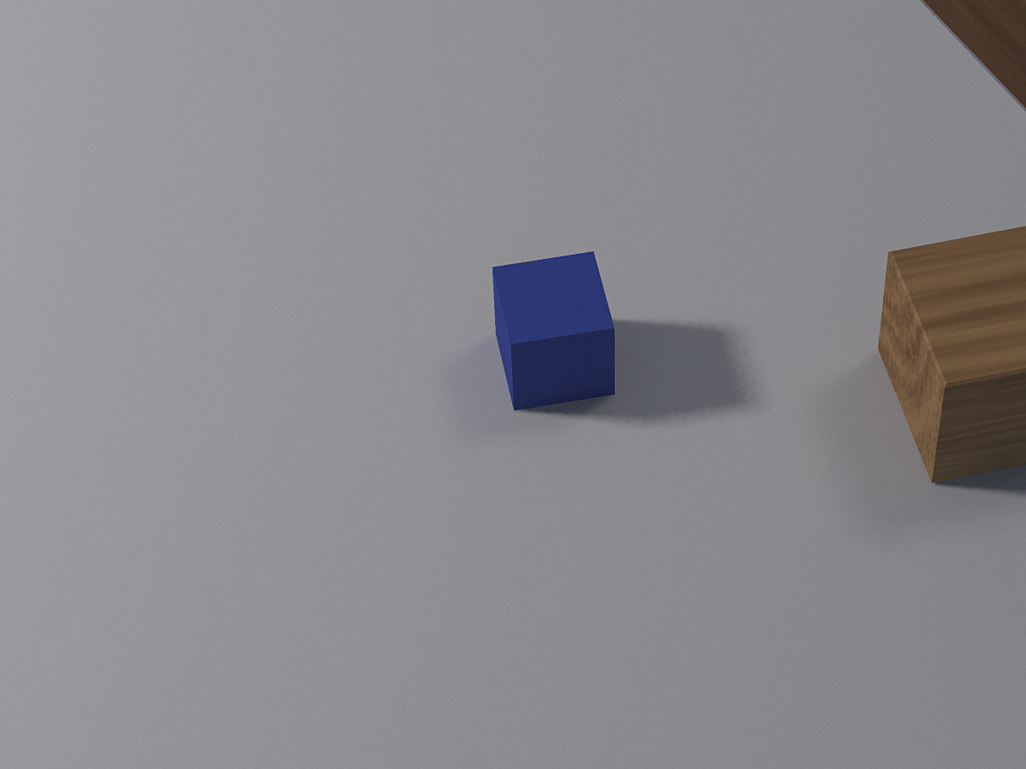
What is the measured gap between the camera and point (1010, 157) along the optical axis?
0.611 m

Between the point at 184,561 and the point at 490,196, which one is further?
the point at 490,196

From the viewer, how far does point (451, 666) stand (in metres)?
0.533

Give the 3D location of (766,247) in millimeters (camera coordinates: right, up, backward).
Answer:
(52, 28, -597)

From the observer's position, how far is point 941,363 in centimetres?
53.7

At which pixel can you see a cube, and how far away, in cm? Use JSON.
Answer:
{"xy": [554, 331], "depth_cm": 55.7}

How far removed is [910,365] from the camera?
0.555 metres

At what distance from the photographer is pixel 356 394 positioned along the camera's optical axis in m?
0.575

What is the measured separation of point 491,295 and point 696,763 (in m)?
0.118

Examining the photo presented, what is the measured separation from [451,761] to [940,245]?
5.41 inches

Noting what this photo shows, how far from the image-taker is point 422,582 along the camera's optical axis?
0.545 meters

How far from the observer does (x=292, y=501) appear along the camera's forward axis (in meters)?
0.558

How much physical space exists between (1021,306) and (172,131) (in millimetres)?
190

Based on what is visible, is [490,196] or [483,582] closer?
[483,582]

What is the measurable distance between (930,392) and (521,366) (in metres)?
0.079

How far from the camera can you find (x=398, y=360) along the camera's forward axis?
0.580 meters

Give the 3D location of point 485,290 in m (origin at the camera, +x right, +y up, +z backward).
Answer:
(-0.006, 0.019, -0.591)

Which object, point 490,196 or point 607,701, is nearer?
point 607,701
